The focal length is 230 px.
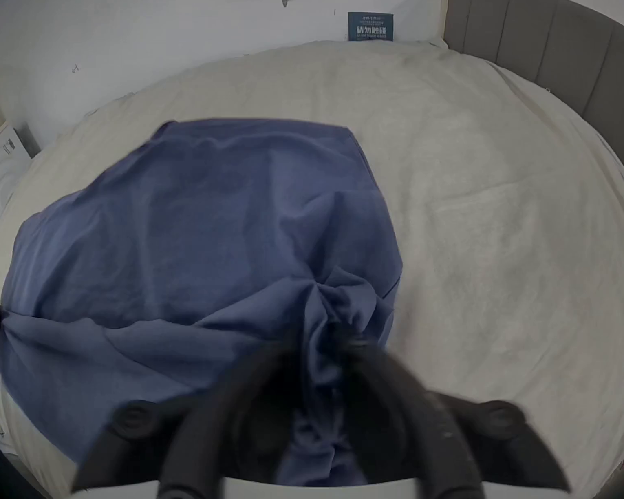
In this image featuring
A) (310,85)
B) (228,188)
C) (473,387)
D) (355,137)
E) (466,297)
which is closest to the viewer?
(473,387)

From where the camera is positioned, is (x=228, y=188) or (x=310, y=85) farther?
(x=310, y=85)

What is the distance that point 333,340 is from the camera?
94mm

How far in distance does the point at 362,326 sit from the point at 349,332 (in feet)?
0.053

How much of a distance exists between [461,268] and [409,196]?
0.068 metres

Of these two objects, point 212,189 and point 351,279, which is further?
point 212,189

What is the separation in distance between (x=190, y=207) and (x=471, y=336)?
0.219 m

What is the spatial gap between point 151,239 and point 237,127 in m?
0.122

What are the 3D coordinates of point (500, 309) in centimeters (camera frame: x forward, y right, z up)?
(11.5, 12.1, -4.3)

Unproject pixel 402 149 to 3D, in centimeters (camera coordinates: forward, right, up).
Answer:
(19.0, 8.4, 9.2)

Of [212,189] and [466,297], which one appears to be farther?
[212,189]

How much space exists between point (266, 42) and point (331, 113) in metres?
0.706

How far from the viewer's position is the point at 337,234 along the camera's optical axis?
0.144 meters

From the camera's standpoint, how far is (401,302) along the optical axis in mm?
129

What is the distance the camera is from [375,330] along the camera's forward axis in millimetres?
116

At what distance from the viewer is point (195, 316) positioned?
0.131m

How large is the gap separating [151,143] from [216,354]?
204 millimetres

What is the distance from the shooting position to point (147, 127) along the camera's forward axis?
0.295 m

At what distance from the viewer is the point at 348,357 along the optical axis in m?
0.079

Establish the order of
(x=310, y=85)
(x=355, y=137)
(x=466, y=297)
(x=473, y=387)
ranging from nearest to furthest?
(x=473, y=387) → (x=466, y=297) → (x=355, y=137) → (x=310, y=85)

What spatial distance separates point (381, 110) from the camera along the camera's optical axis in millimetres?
230

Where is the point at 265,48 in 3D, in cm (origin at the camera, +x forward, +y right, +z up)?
(61.1, -18.1, 71.6)

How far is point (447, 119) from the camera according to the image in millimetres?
212
